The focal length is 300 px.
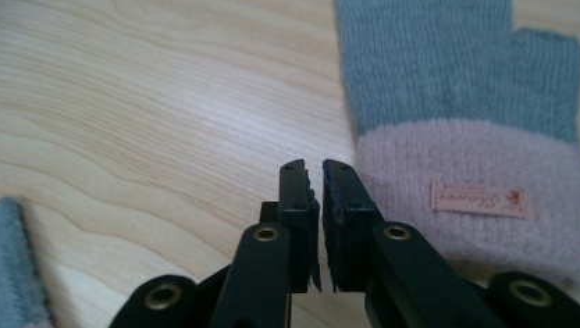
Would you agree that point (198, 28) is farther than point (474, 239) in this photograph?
Yes

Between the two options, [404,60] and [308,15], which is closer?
[404,60]

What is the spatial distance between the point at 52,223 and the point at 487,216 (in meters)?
0.183

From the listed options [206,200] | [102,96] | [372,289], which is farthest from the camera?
[102,96]

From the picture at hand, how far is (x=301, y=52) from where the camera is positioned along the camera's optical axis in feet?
0.542

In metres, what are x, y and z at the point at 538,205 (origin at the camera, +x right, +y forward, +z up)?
(0.093, 0.113, -0.015)

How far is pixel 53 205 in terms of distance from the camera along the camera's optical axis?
143 mm

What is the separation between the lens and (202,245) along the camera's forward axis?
0.128m

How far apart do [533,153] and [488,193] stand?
0.097 ft

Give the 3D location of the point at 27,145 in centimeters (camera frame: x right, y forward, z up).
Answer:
(-14.0, 15.9, 1.0)

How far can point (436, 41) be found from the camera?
0.511 ft

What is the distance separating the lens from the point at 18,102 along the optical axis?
172 millimetres

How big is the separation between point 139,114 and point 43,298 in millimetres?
92

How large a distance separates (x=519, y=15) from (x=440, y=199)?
0.440 feet

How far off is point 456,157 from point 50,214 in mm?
184

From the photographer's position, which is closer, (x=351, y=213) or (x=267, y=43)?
(x=351, y=213)

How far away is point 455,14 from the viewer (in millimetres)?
163

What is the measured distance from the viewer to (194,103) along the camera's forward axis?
0.159 meters

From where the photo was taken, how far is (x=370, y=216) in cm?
7.3

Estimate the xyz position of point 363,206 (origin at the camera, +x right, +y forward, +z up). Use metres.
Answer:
(0.018, 0.073, -0.010)

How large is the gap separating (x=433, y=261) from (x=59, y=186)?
0.166 metres

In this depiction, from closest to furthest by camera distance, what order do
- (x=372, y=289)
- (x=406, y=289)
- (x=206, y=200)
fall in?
(x=406, y=289), (x=372, y=289), (x=206, y=200)

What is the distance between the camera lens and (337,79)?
15.6 cm
